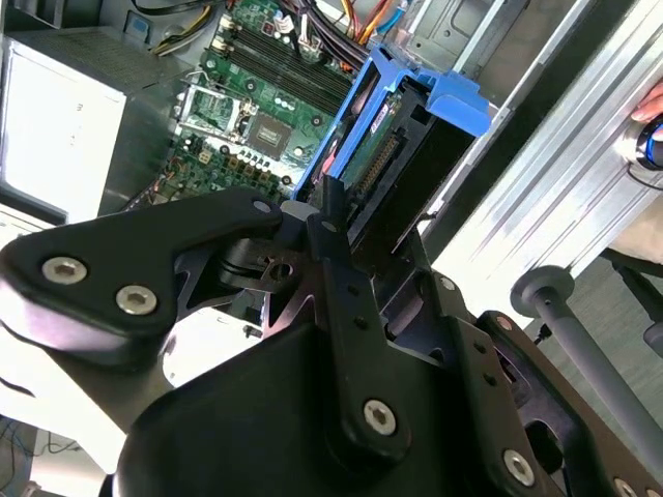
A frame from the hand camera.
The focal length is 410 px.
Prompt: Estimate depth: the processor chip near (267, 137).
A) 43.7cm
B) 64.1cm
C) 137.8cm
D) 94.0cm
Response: A)

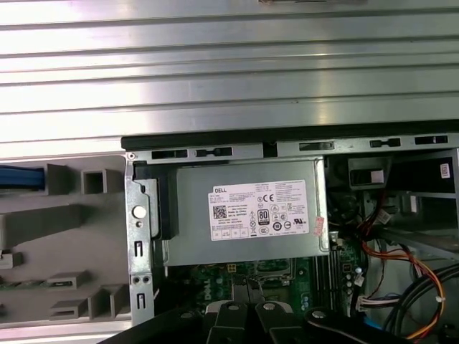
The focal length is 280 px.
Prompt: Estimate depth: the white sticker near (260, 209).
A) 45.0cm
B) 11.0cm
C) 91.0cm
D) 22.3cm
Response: D)

